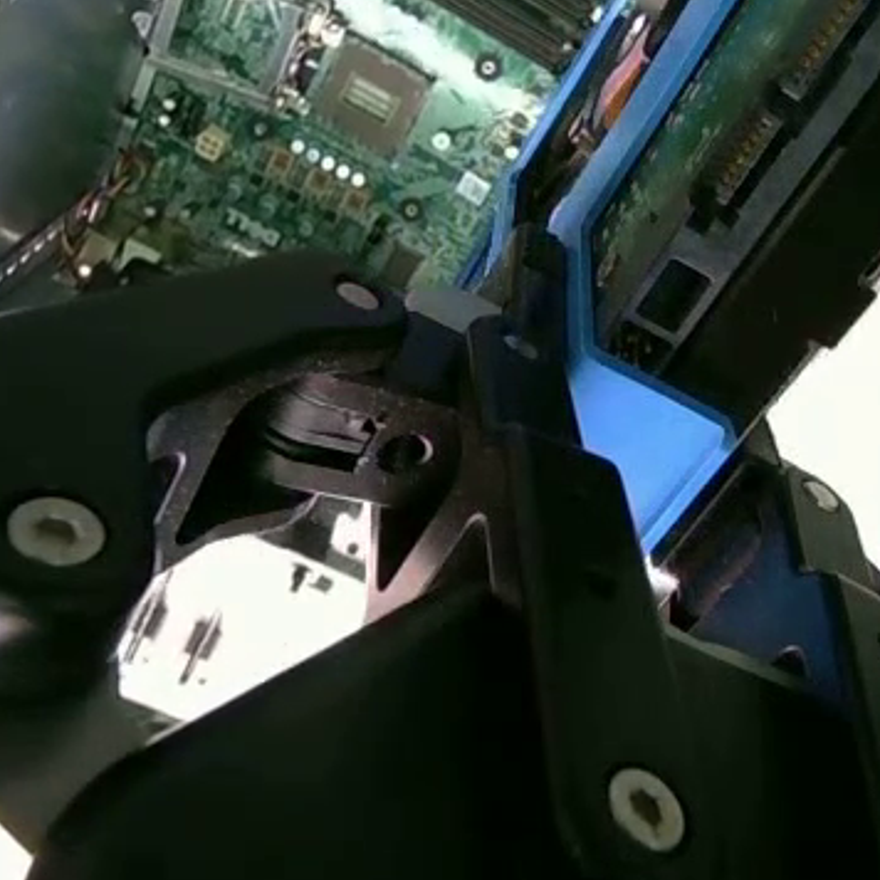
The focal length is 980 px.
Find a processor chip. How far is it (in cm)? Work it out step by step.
Pixel: (372, 95)
Opposite edges: (325, 74), (415, 120)
Apparent span = √((415 - 325)² + (120 - 74)²) = 101 px
Real span ≈ 4.3 cm
Depth = focal length × real span / apparent span = 980 × 4.3 / 101 = 41.7 cm
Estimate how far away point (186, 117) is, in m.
0.428
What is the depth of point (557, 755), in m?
0.066
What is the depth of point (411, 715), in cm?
7.1
